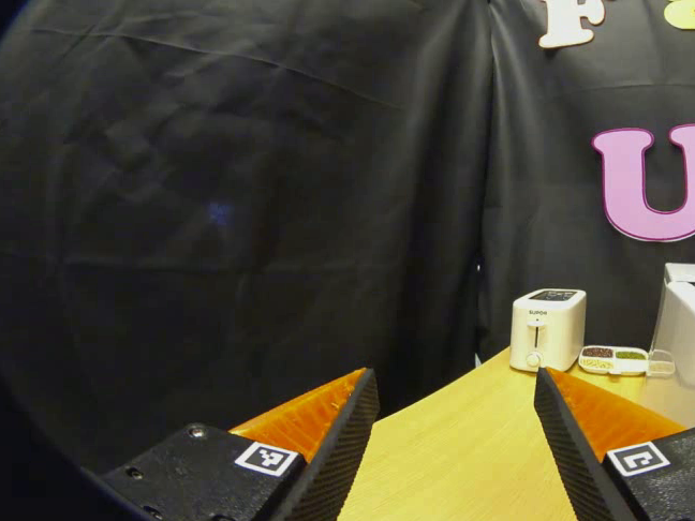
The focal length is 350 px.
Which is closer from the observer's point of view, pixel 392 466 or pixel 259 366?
pixel 392 466

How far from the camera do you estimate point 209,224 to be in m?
0.478

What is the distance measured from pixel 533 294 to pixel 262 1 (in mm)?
831

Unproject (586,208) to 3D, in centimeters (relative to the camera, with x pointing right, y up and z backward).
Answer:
(53.7, 12.7, -63.4)

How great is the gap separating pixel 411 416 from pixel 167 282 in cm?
40.1

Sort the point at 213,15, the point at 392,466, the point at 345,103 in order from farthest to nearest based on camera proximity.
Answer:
the point at 345,103 → the point at 213,15 → the point at 392,466

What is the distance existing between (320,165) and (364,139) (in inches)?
4.38

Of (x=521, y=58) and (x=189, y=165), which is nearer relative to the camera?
(x=189, y=165)

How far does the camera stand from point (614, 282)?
0.597 metres

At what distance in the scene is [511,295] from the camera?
2.553 ft

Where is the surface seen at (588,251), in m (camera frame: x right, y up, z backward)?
(0.541, 0.011, -0.641)

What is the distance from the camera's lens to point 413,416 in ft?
1.461

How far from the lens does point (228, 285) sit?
1.648 ft

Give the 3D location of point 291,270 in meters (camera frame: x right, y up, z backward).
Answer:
(-0.092, -0.020, -0.554)

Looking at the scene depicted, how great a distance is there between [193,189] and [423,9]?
0.733 m

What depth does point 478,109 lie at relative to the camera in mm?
758

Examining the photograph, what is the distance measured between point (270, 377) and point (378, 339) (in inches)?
8.90

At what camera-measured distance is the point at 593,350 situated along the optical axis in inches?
21.71

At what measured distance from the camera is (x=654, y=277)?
51.5 centimetres

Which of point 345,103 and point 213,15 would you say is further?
point 345,103

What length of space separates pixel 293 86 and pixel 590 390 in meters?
0.596

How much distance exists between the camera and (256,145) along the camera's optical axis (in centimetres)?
49.8

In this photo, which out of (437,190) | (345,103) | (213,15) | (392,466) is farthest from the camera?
(437,190)
